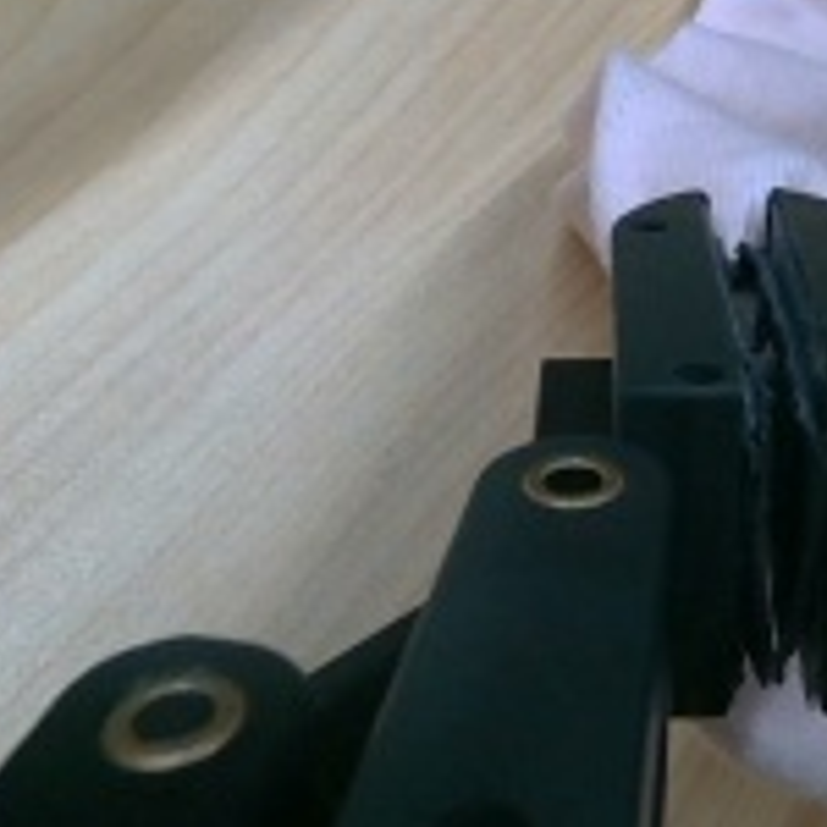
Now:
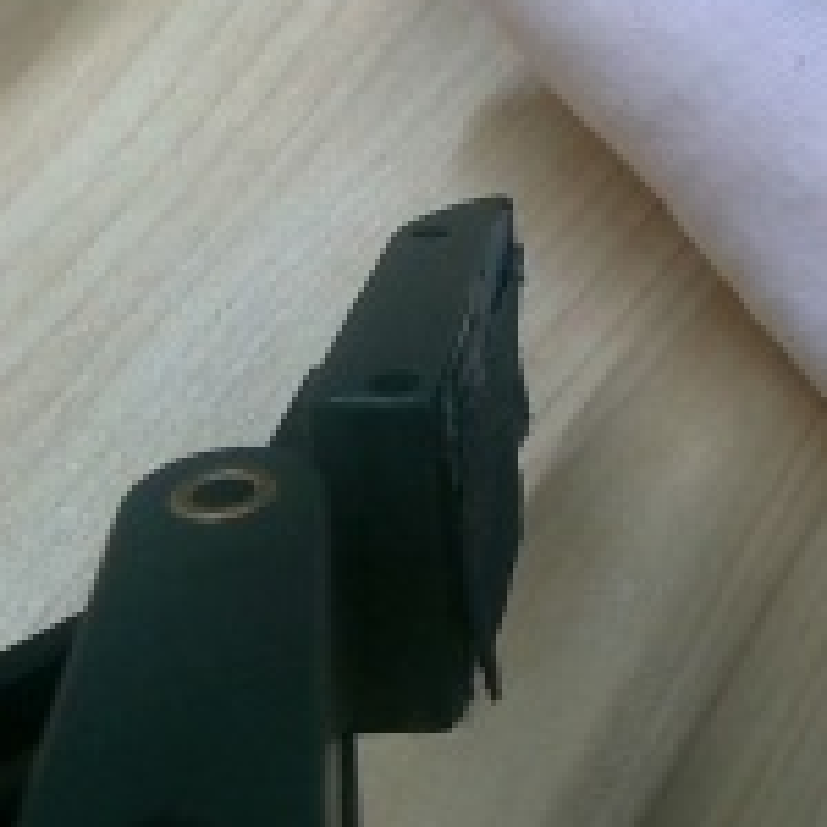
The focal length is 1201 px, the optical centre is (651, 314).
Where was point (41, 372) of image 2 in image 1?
[159, 362]
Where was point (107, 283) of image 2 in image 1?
[215, 298]
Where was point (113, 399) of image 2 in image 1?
[219, 389]
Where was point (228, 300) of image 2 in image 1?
[316, 320]
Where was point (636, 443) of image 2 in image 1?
hidden
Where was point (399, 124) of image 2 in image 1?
[456, 198]
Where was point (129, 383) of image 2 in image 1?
[233, 377]
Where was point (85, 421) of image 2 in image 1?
[195, 404]
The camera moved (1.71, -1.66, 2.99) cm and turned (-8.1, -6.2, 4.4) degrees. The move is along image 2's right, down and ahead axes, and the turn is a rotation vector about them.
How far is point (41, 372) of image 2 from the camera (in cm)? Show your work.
In image 1: (159, 362)
Lens distortion: small
With the camera's turn undone = (159, 362) rotated by (8.1, 6.2, -4.4) degrees = (303, 225)
Shift in x = 303 - 41 = 262 px
Pixels from centre = 303 - 651 = -348 px
Depth = (focal length × move right - pixels from centre × move ahead) / shift = (1201 × 1.71 - (-348) × 2.99) / 262 = (2053.71 - (-1040.52)) / 262 = 3094.23 / 262 = 11.8 cm
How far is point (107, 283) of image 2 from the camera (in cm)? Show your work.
In image 1: (215, 298)
Lens distortion: small
With the camera's turn undone = (215, 298) rotated by (8.1, 6.2, -4.4) degrees = (347, 158)
Shift in x = 347 - 107 = 240 px
Pixels from centre = 347 - 651 = -304 px
Depth = (focal length × move right - pixels from centre × move ahead) / shift = (1201 × 1.71 - (-304) × 2.99) / 240 = (2053.71 - (-908.96)) / 240 = 2962.67 / 240 = 12.3 cm
